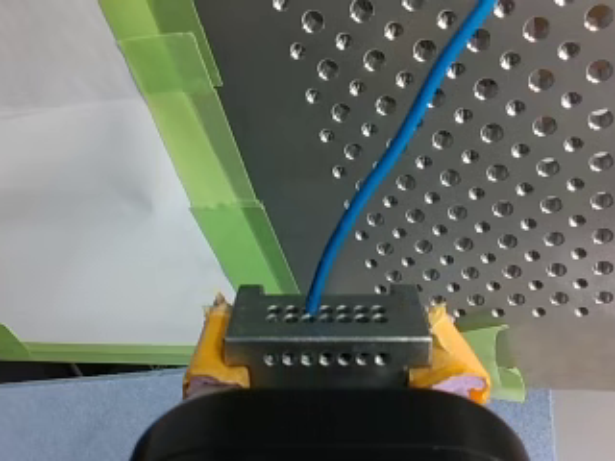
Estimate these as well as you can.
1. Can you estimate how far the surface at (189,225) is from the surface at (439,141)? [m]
It comes to 0.154 meters.
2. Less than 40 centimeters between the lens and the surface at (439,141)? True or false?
true
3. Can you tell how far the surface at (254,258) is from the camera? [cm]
About 33.7 centimeters from the camera.
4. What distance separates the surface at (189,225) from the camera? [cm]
The camera is 33.4 centimeters from the surface at (189,225).
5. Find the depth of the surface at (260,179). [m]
0.295 meters or so.
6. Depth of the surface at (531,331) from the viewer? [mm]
315 millimeters from the camera.
